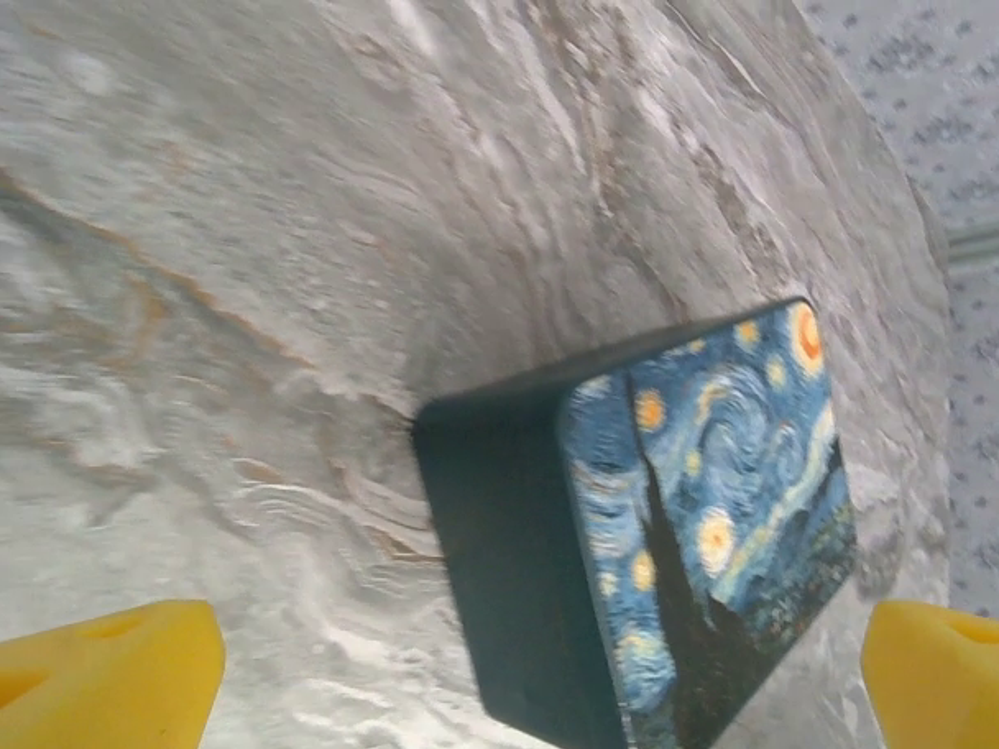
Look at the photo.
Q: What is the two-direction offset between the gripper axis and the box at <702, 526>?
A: 5.4 centimeters right, then 5.8 centimeters down
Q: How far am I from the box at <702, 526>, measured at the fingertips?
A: around 13.0 centimeters
